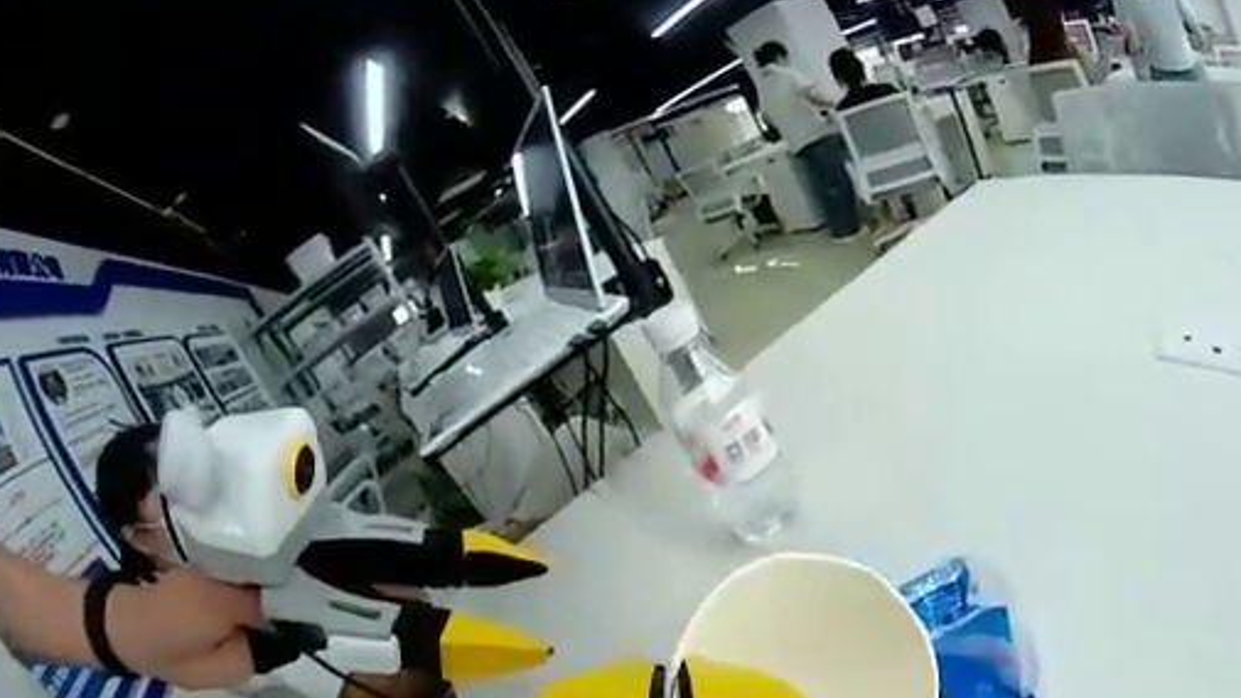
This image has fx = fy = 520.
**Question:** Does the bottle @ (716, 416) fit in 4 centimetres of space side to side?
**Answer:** No.

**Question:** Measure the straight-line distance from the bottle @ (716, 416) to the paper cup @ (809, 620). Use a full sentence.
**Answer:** The distance from the bottle @ (716, 416) to the paper cup @ (809, 620) is 20.1 centimetres.

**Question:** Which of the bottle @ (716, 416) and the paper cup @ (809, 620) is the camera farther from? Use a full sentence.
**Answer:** Between the bottle @ (716, 416) and the paper cup @ (809, 620), the object deeper in the scene is the bottle.

